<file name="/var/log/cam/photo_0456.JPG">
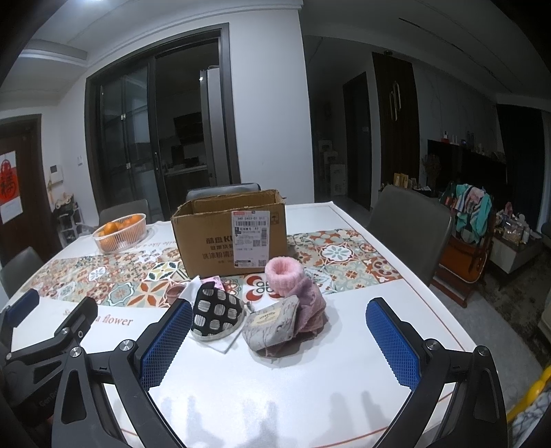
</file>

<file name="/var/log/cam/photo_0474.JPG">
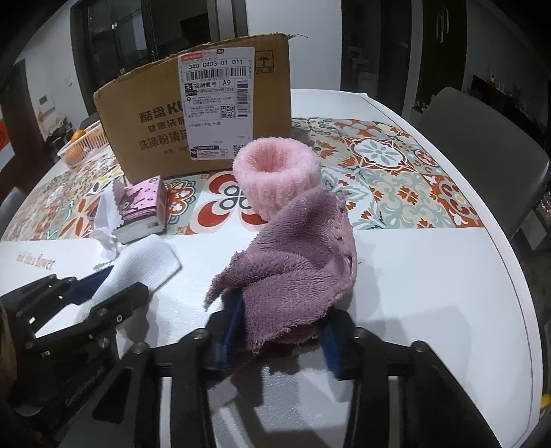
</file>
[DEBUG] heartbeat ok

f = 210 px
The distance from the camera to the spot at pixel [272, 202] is 15 cm.
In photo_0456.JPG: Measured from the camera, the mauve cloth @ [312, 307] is 27 cm away.
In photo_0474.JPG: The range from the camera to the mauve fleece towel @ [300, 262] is 11 cm.
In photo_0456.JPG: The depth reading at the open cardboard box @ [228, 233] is 41 cm.
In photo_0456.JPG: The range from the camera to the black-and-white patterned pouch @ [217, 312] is 29 cm.
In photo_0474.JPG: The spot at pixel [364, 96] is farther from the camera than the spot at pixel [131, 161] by 29 cm.
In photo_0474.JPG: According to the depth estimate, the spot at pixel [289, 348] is 11 cm from the camera.
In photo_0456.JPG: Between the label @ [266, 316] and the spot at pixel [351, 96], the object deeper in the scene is the spot at pixel [351, 96].
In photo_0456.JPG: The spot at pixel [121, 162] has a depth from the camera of 152 cm.
